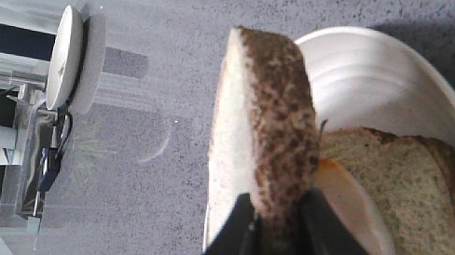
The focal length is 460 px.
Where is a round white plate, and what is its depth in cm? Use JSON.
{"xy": [71, 40], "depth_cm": 85.5}
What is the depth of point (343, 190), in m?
0.17
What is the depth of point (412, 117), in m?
0.19
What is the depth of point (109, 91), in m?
0.65
